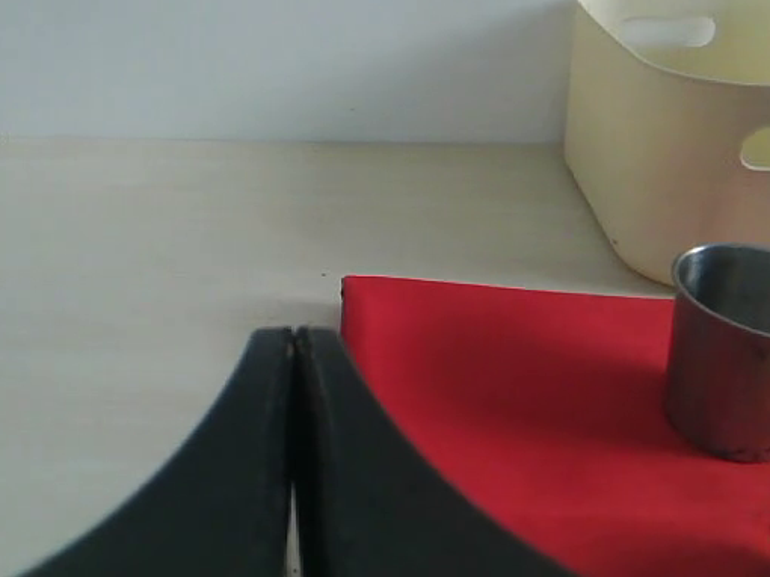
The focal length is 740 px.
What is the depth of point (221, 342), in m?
0.446
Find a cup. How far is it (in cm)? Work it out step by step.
Position in the image: (726, 351)
Endpoints: (721, 243), (721, 458)
Apparent span = 458 - 243 = 215 px
Real span ≈ 10.4 cm
Distance = focal length · real span / apparent span = 740 · 10.4 / 215 = 35.8 cm
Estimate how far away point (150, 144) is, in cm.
71.3
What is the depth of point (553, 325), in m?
0.439
